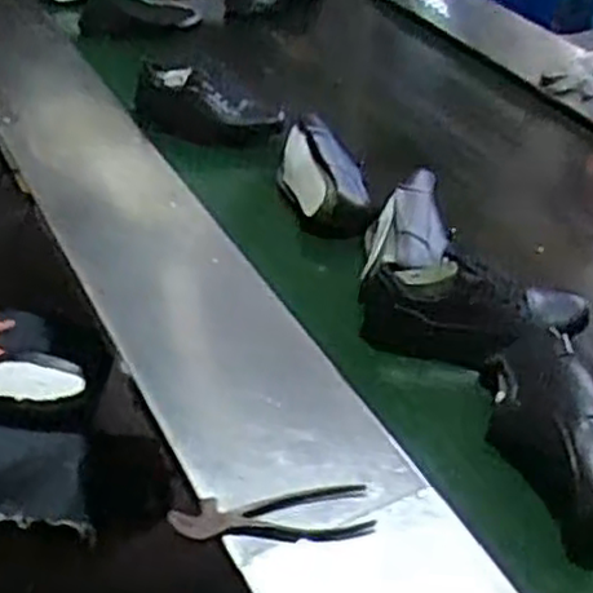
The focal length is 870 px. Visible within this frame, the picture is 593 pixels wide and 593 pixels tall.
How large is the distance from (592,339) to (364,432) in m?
0.354

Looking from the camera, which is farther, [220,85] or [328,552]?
[220,85]

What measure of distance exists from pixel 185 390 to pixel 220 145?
0.738 m

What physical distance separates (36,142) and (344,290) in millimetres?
751

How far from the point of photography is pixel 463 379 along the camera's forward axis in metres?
1.124

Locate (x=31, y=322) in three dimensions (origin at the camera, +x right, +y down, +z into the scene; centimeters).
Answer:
(-37.8, 3.7, 123.1)

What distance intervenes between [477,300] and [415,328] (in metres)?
0.085

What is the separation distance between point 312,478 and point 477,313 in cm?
32.5

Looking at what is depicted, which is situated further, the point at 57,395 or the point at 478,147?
the point at 478,147

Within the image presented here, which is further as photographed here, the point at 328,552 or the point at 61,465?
the point at 61,465

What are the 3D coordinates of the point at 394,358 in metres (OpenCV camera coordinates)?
(0.127, 0.080, 1.127)

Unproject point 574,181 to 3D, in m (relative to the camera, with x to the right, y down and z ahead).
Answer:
(0.542, -0.225, 1.701)

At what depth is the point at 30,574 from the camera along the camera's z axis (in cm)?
117.4

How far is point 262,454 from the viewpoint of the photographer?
3.050 ft

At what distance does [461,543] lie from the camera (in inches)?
34.08

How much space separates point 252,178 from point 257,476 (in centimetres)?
88.0

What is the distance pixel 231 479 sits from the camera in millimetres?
904

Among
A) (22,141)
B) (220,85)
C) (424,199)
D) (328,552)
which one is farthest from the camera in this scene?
(22,141)

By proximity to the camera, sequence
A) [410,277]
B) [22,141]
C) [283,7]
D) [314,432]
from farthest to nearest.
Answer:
[283,7]
[22,141]
[410,277]
[314,432]

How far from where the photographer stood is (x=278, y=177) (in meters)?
1.456

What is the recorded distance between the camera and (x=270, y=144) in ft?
5.152

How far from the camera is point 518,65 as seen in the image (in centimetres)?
181.2

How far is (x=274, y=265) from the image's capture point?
1382mm
